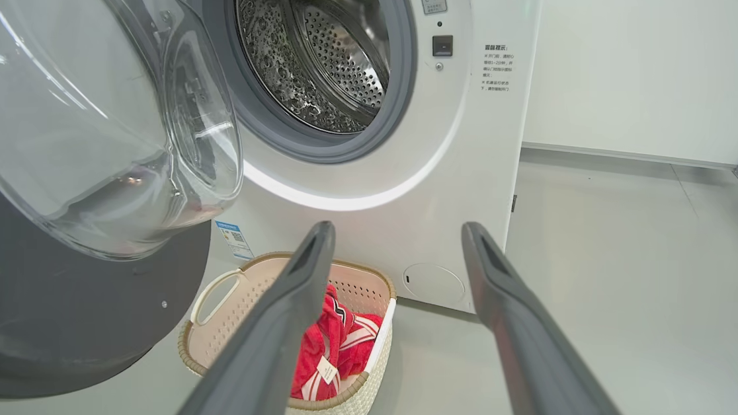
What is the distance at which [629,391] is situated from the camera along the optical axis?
0.449 meters

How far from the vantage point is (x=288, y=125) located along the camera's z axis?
0.544m

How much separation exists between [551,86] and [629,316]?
1.936ft

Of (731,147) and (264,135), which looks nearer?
(264,135)

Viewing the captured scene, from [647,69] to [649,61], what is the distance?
0.019 m

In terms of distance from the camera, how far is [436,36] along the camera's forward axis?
350 mm

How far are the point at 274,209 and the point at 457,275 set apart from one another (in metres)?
0.338

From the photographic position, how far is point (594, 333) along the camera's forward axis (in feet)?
1.751

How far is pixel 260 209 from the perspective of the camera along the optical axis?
23.80 inches

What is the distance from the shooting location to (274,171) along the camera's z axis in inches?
22.16

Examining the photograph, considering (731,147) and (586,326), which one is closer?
(586,326)

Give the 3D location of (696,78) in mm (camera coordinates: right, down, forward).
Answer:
(745, -297, 689)

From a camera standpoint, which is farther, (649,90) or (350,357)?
(649,90)

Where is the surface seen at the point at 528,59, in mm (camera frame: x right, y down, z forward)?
(155, -144, 314)

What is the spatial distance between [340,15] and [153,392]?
80.5 cm

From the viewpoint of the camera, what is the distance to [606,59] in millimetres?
750

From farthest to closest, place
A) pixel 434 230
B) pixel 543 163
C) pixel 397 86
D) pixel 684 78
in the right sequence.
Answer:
pixel 543 163 → pixel 684 78 → pixel 434 230 → pixel 397 86

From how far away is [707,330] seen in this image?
1.649 feet

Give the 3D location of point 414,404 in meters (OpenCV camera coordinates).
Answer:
(0.071, 0.304, 0.482)

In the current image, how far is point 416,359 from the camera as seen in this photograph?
21.29 inches

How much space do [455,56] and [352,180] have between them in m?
0.228

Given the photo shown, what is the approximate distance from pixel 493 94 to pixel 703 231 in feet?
2.463

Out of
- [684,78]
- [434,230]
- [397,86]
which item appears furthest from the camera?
[684,78]
